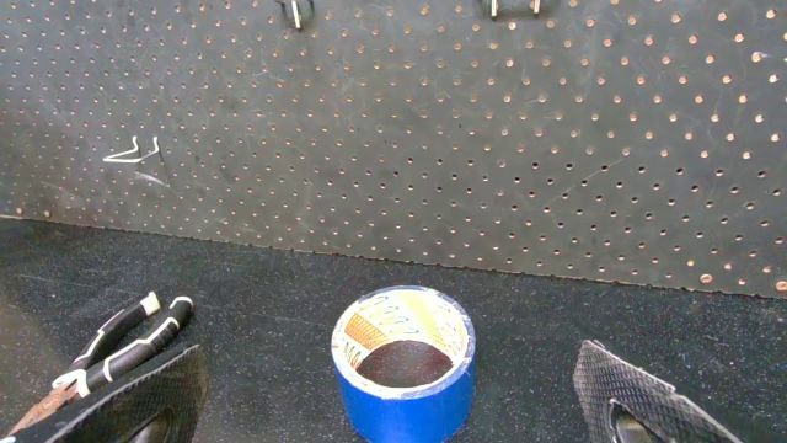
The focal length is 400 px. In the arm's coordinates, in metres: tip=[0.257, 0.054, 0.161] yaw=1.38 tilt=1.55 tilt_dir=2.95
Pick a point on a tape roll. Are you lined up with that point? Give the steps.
Tape roll: pixel (406, 407)
Going straight down, the gripper lands: below the picture
Gap right in the picture ≈ 0.000 m
Gap up in the picture ≈ 0.067 m
Picture right, in the arm's axes = (cos(yaw), sin(yaw)) = (cos(1.38), sin(1.38)) = (0.190, 0.982)
Picture up, in the arm's axes = (-sin(yaw), cos(yaw)) = (-0.982, 0.190)
Move = gap right × picture right + gap up × picture up = 0.000 × (0.190, 0.982) + 0.067 × (-0.982, 0.190) = (-0.066, 0.013) m
Target = tip + move = (0.257, 0.054) + (-0.066, 0.013) = (0.191, 0.067) m
Distance to move = √((-0.066)² + 0.013²) = 0.067 m
Lined up (within 0.02 m)? 0.067 ≥ 0.02, so no
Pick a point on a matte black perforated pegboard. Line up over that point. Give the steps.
Matte black perforated pegboard: pixel (553, 143)
Going straight down, the gripper lands: below the picture
Gap right in the picture ≈ 0.121 m
Gap up in the picture ≈ 0.238 m
Picture right, in the arm's axes = (cos(yaw), sin(yaw)) = (cos(1.38), sin(1.38)) = (0.190, 0.982)
Picture up, in the arm's axes = (-sin(yaw), cos(yaw)) = (-0.982, 0.190)
Move = gap right × picture right + gap up × picture up = 0.121 × (0.190, 0.982) + 0.238 × (-0.982, 0.190) = (-0.211, 0.164) m
Target = tip + move = (0.257, 0.054) + (-0.211, 0.164) = (0.046, 0.218) m
Distance to move = √((-0.211)² + 0.164²) = 0.267 m
Lined up before moving (within 0.02 m)? 0.267 ≥ 0.02, so no
